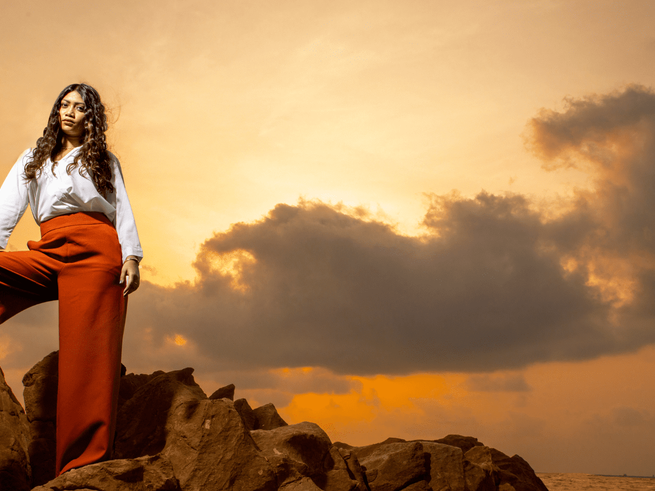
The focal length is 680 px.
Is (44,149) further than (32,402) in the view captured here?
No

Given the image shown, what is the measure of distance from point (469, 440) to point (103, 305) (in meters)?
5.97

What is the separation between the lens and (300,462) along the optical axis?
488cm

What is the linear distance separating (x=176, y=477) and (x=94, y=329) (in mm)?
1115

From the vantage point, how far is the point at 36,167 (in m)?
4.16

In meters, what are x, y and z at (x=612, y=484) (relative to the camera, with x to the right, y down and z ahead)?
(4.35, 3.67, 10.90)

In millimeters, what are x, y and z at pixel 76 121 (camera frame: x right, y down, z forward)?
(-1629, -809, 4278)

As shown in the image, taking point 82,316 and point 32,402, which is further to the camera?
point 32,402

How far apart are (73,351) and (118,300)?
40 centimetres

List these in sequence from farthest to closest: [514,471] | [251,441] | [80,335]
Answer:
[514,471] → [251,441] → [80,335]

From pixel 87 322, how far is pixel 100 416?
56cm

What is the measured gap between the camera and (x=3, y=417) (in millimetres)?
4780

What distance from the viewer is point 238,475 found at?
14.6 ft

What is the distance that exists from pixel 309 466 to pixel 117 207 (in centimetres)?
241

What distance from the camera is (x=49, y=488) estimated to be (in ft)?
11.3

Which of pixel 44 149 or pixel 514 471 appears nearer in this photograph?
pixel 44 149

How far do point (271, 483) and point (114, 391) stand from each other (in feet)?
4.16

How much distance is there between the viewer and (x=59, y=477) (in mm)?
3529

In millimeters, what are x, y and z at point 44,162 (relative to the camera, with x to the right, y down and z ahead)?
(-1815, -530, 4198)

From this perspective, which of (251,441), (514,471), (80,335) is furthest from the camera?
(514,471)

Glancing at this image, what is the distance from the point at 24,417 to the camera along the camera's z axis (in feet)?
16.4

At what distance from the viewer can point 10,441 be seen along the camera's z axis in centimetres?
470

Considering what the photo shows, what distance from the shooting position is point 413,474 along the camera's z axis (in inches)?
239
